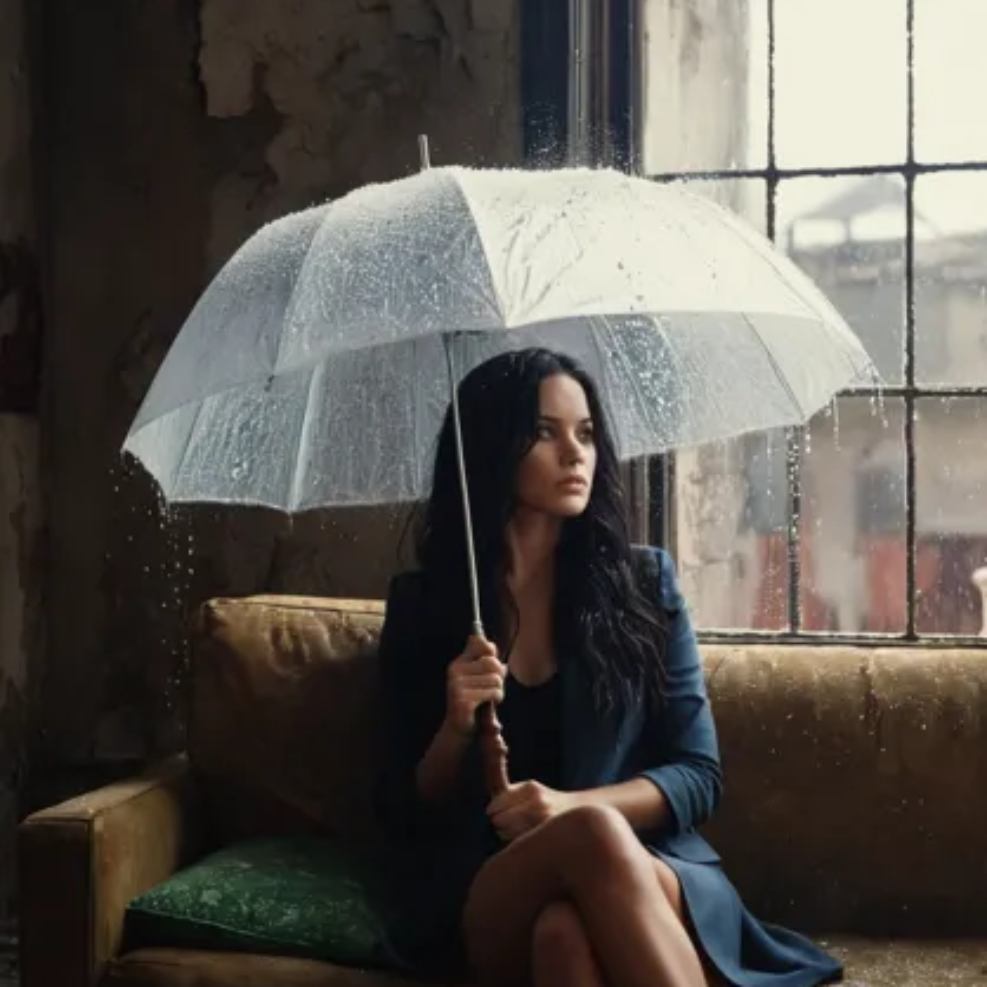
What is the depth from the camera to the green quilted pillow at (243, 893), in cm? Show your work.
Edge pixels: (129, 901), (387, 920)
Actual size across the view: about 36.3 cm
Apparent size = sqrt((387 - 129)^2 + (920 - 901)^2) = 259 px
Focal length: about 1810 px
Distance from the camera = focal length * actual size / apparent size = 1810 * 36.3 / 259 = 253.7 cm
